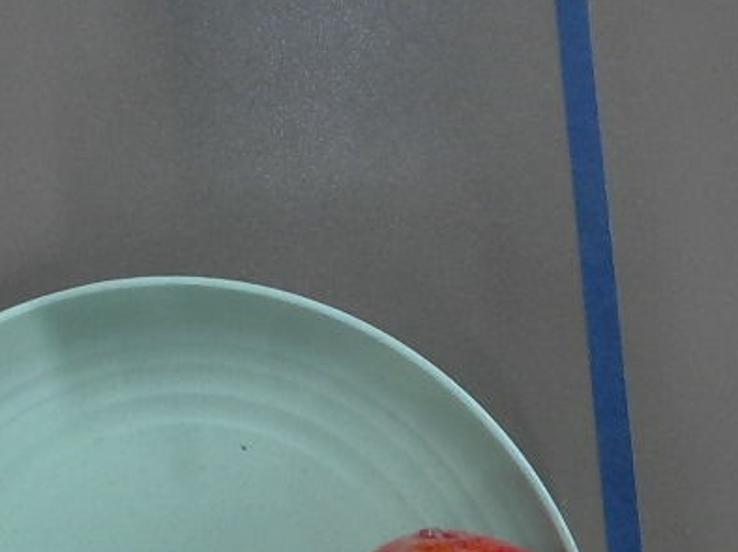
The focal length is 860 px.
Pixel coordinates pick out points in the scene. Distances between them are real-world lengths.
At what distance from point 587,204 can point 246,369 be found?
11.7 centimetres

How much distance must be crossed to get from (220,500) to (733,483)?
6.00 inches

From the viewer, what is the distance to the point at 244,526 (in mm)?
246

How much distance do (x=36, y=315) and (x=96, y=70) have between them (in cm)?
8.4

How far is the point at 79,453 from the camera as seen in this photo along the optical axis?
242mm

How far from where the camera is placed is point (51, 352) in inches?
9.41

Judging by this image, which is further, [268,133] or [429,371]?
[268,133]

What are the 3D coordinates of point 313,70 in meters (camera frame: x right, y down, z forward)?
(-0.018, -0.066, 0.275)

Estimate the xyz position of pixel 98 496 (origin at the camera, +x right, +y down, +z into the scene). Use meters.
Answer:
(-0.077, 0.063, 0.243)

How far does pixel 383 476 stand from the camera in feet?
0.82

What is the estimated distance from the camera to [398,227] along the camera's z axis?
269mm

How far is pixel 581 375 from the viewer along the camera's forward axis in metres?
0.26

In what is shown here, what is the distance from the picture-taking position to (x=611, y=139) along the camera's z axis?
276 millimetres

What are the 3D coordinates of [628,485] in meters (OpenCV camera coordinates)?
(0.077, 0.063, 0.260)

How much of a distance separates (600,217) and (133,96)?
0.496ft

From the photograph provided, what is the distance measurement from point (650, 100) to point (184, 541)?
19.7 cm

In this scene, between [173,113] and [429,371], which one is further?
[173,113]

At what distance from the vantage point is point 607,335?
267 mm

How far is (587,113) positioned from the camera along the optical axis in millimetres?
277

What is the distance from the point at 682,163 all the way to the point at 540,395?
0.283 feet
